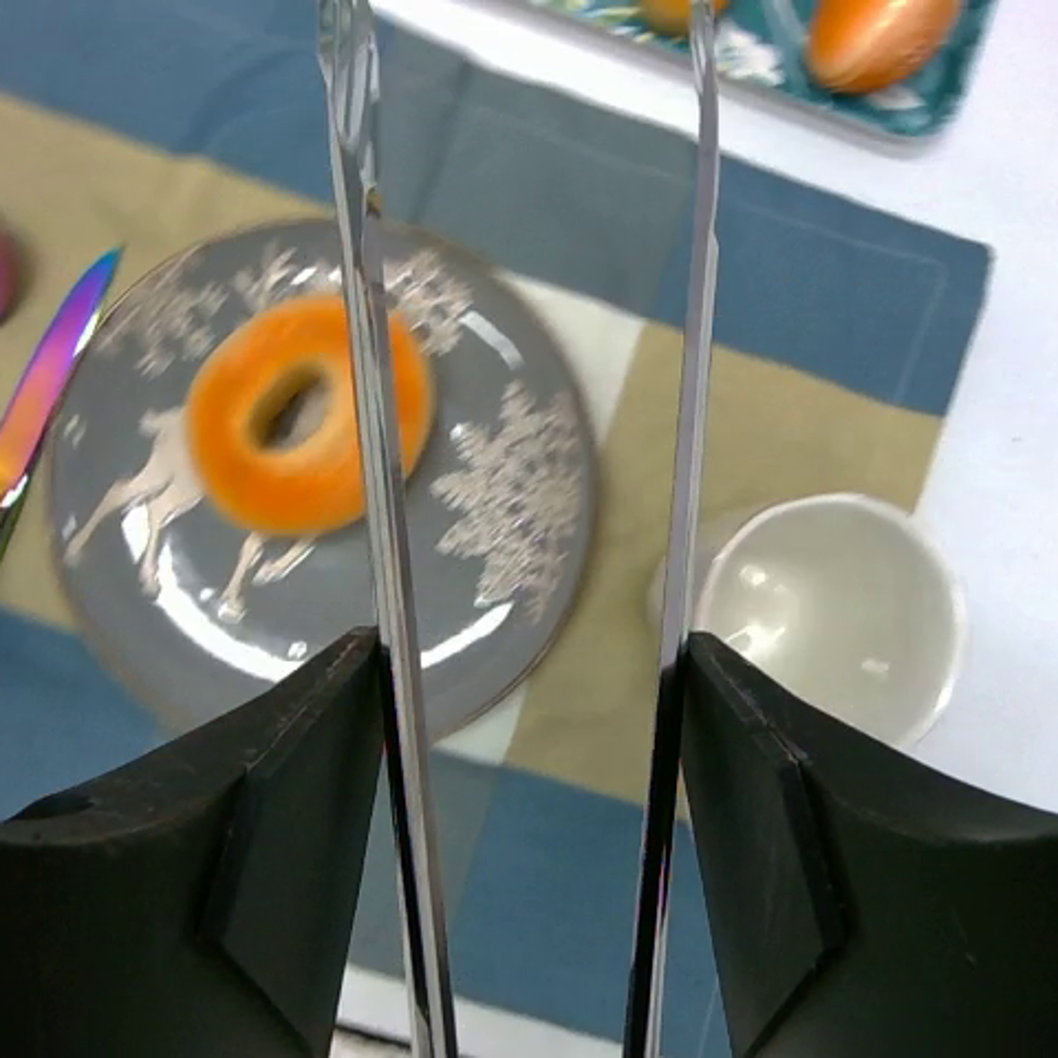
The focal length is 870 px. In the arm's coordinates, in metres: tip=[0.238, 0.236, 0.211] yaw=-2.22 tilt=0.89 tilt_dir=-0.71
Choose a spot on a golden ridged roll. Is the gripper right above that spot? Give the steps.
Golden ridged roll: pixel (867, 45)
Going straight down, the gripper lands at: (499, 595)
Offset right in the image: about 0.141 m
Offset up in the image: about 0.211 m
Image right, in the arm's axes = (cos(yaw), sin(yaw)) = (cos(-2.22), sin(-2.22)) = (-0.605, -0.797)
Image up, in the arm's axes = (-sin(yaw), cos(yaw)) = (0.797, -0.605)
Move = offset right * image right + offset up * image up = 0.141 * (-0.605, -0.797) + 0.211 * (0.797, -0.605) = (0.083, -0.240) m
Goal = tip + move = (0.238, 0.236) + (0.083, -0.240) = (0.321, -0.004) m
Distance to move = sqrt(0.083^2 + (-0.240)^2) = 0.254 m
Lined up (within 0.02 m)? 0.254 >= 0.02, so no
